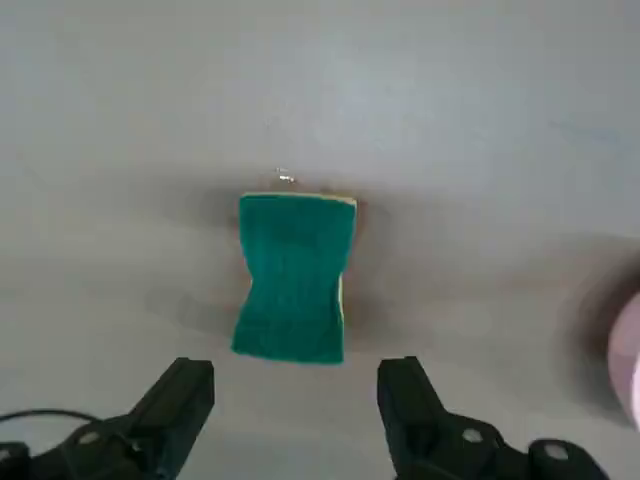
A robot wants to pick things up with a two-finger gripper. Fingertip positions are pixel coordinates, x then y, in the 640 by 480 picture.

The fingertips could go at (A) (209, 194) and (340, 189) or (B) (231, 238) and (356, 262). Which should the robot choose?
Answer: B

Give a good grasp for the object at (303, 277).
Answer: [[233, 264], [359, 274]]

